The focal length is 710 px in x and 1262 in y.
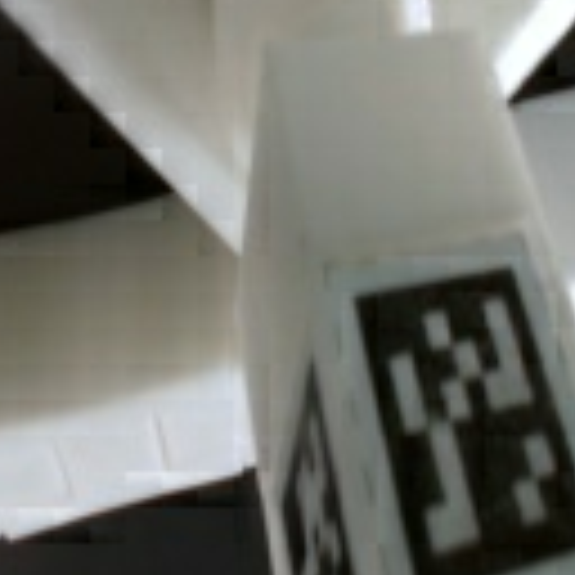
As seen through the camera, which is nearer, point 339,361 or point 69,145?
point 339,361

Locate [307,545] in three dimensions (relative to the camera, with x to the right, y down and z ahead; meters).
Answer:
(0.002, 0.017, 0.082)

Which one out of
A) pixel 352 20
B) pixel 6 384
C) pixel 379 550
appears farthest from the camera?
pixel 6 384

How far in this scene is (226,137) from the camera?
0.373 ft

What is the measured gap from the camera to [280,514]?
7.7 centimetres

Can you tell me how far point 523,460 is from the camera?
7.1 centimetres

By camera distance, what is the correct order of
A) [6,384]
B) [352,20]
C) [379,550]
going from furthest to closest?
[6,384] > [352,20] > [379,550]

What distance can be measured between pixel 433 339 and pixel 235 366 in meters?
0.069

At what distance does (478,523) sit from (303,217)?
0.026 metres

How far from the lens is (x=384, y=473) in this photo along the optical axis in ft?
0.224

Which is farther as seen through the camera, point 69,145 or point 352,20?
point 69,145

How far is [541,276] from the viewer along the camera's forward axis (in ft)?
0.263

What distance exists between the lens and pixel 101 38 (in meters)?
0.100

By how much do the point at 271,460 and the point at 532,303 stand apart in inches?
1.21

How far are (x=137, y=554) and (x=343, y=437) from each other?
16.1 centimetres

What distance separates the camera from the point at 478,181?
0.275ft

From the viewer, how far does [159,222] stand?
0.505 ft

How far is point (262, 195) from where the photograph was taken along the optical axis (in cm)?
8.8

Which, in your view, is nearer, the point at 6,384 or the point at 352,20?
the point at 352,20

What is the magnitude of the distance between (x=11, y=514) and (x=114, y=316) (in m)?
0.032

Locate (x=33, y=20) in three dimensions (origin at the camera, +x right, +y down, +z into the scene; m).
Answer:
(-0.034, -0.020, 0.096)

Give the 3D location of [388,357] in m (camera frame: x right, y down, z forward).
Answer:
(0.010, 0.004, 0.073)
